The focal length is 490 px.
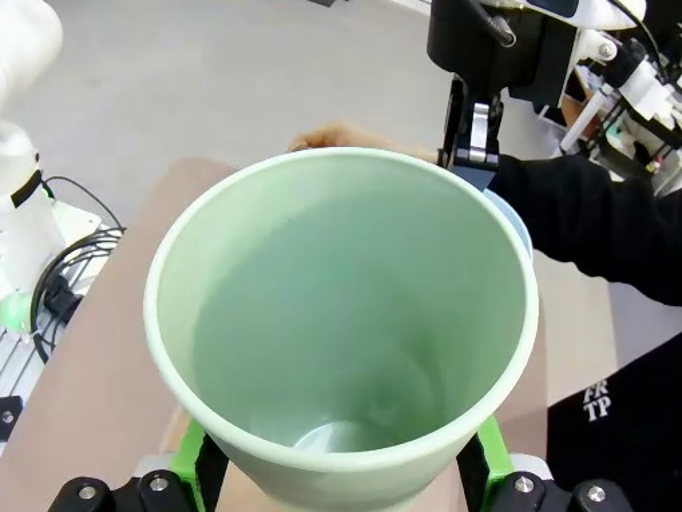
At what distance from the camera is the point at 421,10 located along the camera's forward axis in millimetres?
3434

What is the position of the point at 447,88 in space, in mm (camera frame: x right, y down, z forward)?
(643, -1014, 2777)

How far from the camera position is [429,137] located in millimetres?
2406

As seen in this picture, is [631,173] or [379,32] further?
[379,32]

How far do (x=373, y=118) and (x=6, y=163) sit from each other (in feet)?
6.779

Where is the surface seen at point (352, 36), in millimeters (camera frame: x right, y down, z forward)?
(74, -1387, 2857)

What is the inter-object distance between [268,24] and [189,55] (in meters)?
0.627

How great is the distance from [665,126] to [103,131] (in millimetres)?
2586

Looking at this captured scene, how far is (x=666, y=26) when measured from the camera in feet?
9.405

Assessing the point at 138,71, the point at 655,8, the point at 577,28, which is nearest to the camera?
the point at 577,28

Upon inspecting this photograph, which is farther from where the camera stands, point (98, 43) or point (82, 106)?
point (98, 43)

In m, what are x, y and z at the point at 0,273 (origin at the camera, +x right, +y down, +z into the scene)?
(-0.475, 0.020, 0.561)

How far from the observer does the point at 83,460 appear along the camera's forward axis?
15.69 inches

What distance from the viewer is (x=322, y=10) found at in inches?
118.37

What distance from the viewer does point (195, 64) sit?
7.385 feet

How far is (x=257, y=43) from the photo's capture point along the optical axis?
8.257 feet

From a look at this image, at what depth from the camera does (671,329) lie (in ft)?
7.028

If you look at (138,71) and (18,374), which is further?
(138,71)

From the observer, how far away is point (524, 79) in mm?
248

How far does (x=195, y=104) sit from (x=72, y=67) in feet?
2.345

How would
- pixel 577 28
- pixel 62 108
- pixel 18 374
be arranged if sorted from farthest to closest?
pixel 62 108
pixel 18 374
pixel 577 28

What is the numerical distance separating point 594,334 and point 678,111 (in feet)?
4.517

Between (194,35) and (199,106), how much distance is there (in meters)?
0.667
